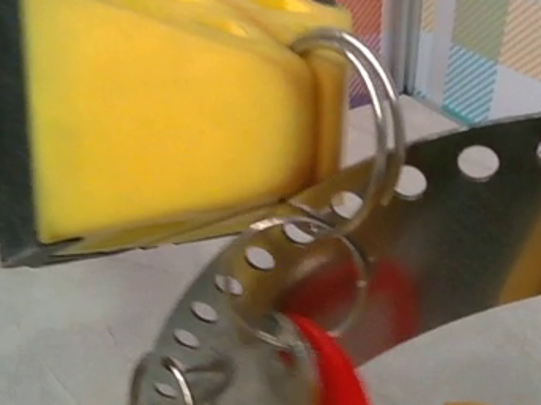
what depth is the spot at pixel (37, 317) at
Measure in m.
0.532 m
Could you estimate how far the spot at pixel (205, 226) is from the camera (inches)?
3.1 in
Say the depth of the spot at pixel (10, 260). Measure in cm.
9.8 cm
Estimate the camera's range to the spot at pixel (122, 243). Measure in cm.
8.1 cm
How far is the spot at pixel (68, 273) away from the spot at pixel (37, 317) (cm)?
5.7 cm
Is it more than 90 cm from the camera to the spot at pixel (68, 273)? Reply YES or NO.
NO
